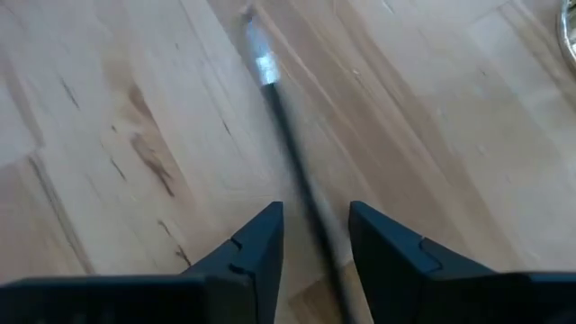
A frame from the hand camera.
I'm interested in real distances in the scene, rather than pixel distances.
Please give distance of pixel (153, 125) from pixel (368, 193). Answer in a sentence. That's roughly 9.1 centimeters.
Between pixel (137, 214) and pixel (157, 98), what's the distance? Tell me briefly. About 4.8 centimeters, straight-line.
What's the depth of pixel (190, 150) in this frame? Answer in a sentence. I'd estimate 11.8 centimeters.
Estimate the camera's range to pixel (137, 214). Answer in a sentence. Pixel (137, 214) sits about 11.4 centimeters away.
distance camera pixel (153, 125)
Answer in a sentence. The camera is 12.0 centimeters from pixel (153, 125).
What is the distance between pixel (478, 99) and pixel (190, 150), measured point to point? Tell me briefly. ~11.9 centimeters
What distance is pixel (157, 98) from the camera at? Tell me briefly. 12.2 centimeters from the camera.
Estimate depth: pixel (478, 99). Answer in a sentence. It's about 11.8 centimeters away.
